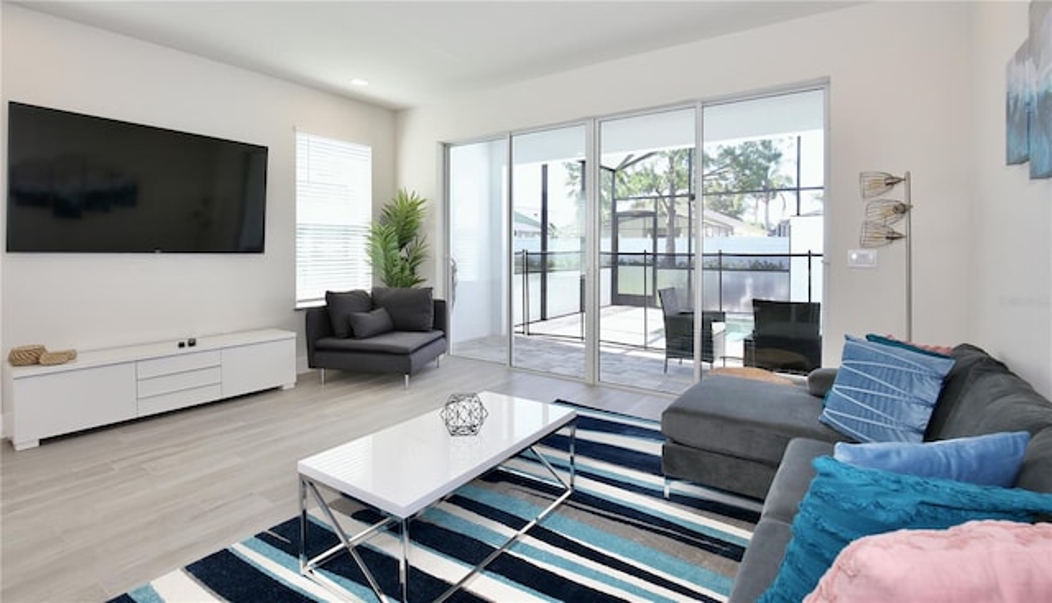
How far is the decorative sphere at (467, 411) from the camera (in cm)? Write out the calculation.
Edge pixels: (440, 414), (488, 414)
Actual span ≈ 23.0 cm
Span in the image = 488 − 440 = 48 px
Focal length ≈ 520 px
Distance from the camera = focal length × actual span ÷ span in the image = 520 × 23.0 ÷ 48 = 249.2 cm
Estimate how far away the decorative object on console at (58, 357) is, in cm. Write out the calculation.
Edge pixels: (38, 358), (77, 357)
Actual span ≈ 25.9 cm
Span in the image = √((77 − 38)² + (358 − 357)²) = 39 px
Distance from the camera = focal length × actual span ÷ span in the image = 520 × 25.9 ÷ 39 = 345.3 cm
